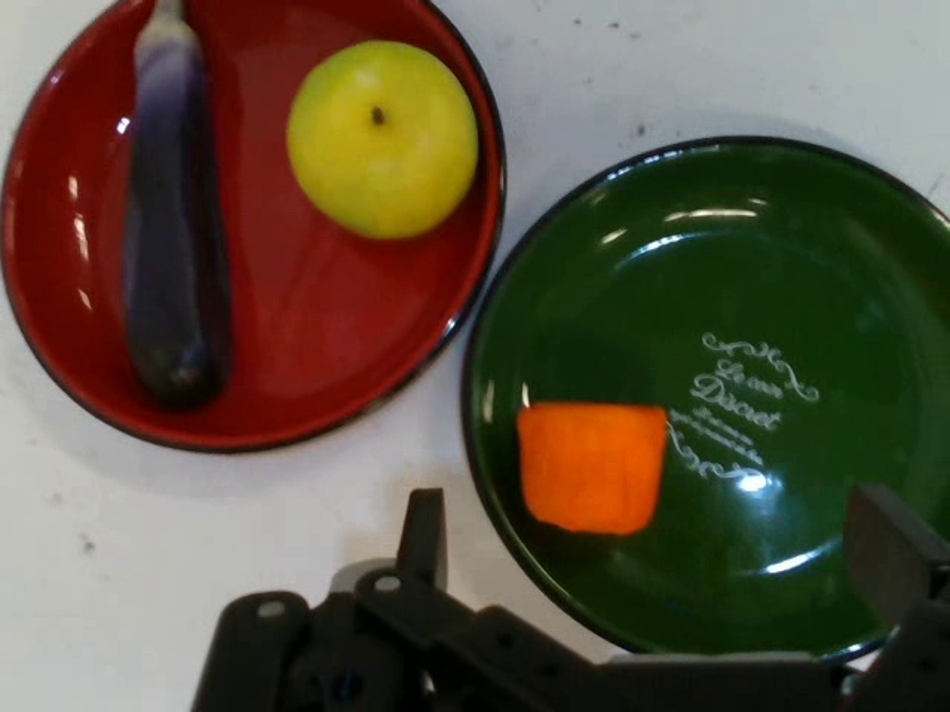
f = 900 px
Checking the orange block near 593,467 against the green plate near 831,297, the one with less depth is the orange block.
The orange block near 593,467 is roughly 5.6 centimeters across.
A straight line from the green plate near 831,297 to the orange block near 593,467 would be 14.3 centimeters long.
